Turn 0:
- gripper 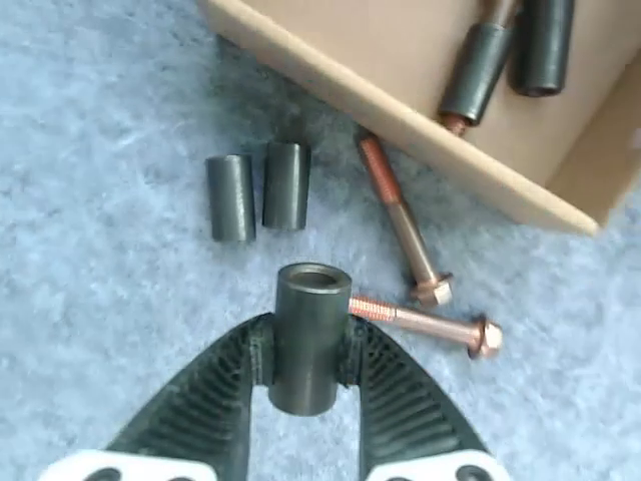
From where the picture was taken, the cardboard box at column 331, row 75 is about 136 mm away.
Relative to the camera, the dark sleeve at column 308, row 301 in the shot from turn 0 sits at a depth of 107 mm.
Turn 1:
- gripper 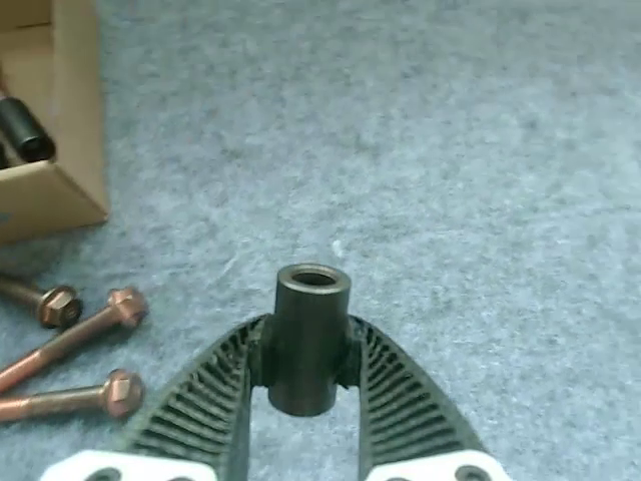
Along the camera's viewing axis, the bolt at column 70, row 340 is 203 mm out.
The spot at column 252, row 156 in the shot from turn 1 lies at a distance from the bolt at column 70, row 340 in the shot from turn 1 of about 124 mm.
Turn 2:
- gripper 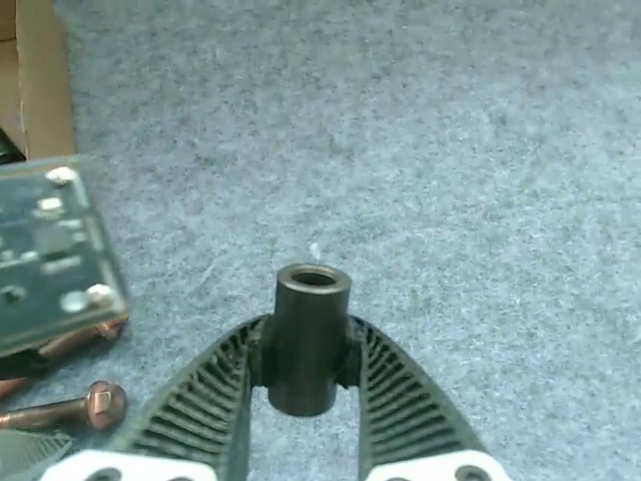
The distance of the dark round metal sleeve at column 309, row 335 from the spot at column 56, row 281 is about 54 mm.
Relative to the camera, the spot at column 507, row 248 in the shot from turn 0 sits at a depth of 195 mm.
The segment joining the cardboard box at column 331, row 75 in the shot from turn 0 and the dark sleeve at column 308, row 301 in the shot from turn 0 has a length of 71 mm.
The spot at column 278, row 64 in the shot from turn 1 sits 270 mm from the camera.
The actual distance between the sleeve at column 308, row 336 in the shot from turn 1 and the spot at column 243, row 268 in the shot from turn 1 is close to 125 mm.
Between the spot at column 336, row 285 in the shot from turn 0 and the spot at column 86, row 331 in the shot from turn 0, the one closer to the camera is the spot at column 336, row 285 in the shot from turn 0.
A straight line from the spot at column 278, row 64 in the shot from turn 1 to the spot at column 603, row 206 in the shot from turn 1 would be 196 mm long.
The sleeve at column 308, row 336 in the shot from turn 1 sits 104 mm from the camera.
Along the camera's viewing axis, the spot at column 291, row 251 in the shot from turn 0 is 195 mm out.
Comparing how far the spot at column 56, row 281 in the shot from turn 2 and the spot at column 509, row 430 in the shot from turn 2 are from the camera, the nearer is the spot at column 56, row 281 in the shot from turn 2.
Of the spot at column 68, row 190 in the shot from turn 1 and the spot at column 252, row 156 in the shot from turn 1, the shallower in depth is the spot at column 68, row 190 in the shot from turn 1.
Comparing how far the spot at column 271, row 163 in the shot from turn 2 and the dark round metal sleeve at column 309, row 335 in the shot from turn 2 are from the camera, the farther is the spot at column 271, row 163 in the shot from turn 2.
